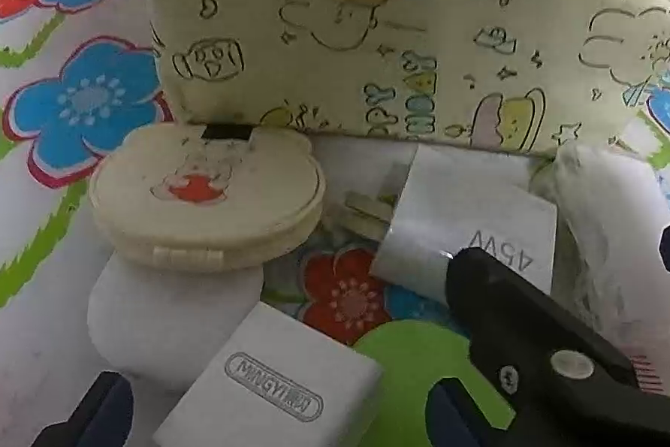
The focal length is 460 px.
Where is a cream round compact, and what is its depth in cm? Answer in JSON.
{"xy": [186, 196], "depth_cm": 13.1}
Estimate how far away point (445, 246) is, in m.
0.131
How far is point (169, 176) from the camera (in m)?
0.140
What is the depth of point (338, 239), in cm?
16.0
